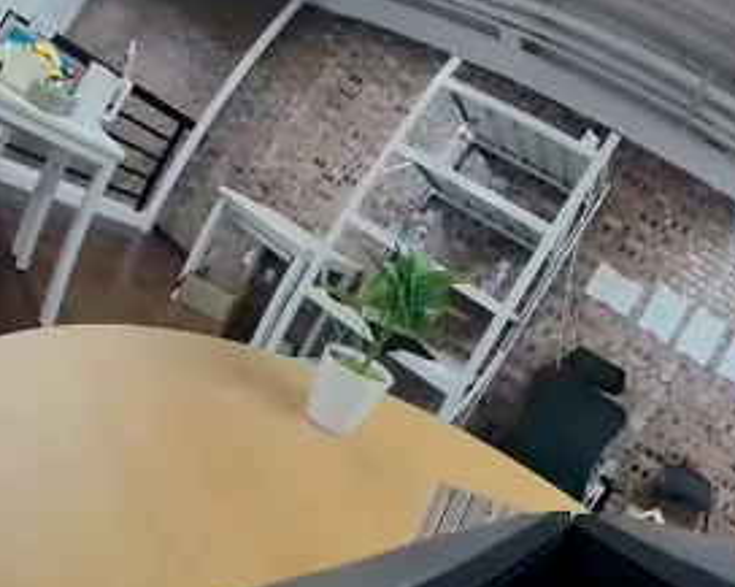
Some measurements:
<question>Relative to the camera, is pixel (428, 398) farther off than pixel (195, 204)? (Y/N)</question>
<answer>N.</answer>
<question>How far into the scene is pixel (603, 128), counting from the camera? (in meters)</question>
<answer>2.23</answer>
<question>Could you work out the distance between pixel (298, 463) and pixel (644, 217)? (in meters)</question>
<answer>2.40</answer>
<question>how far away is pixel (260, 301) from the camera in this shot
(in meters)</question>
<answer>2.91</answer>
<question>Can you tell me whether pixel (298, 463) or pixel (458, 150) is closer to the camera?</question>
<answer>pixel (298, 463)</answer>
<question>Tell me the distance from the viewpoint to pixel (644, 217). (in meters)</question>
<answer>2.05</answer>
